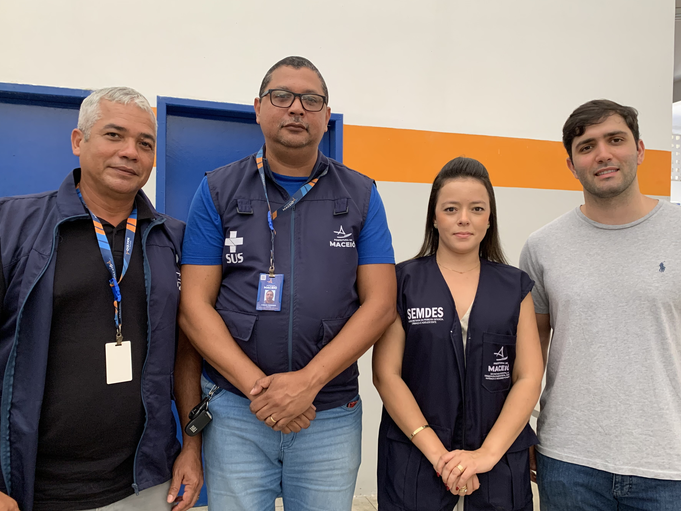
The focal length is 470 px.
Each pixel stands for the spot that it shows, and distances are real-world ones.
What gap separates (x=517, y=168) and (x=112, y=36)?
2.67 m

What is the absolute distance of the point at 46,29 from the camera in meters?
2.60

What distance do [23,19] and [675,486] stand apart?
3537 mm

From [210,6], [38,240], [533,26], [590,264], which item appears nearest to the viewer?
[38,240]

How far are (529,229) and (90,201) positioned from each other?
9.40 ft

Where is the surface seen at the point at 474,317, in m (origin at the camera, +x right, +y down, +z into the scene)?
(0.43, 0.20, 1.52)

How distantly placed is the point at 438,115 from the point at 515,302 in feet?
6.41

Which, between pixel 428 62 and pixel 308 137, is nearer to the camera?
pixel 308 137

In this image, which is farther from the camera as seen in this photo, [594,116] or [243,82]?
[243,82]

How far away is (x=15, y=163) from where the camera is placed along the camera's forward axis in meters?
2.61

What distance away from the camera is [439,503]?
4.76 ft

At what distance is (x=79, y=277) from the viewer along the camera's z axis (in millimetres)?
1346

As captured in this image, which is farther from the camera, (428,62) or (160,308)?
(428,62)

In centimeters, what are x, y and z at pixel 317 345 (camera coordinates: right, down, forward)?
(-7, 28, 149)

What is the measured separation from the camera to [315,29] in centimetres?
295

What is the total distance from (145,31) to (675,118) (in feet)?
35.4

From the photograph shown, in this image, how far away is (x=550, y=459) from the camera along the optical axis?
1595 mm

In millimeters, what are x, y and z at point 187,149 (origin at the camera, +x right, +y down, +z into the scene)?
(-923, -642, 2889)

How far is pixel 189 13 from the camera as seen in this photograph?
2768 mm

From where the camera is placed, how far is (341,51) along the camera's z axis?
9.85ft

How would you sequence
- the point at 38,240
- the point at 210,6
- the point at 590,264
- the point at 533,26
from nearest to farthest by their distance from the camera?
the point at 38,240 < the point at 590,264 < the point at 210,6 < the point at 533,26

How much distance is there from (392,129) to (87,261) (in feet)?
7.18

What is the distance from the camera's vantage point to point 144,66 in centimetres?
272
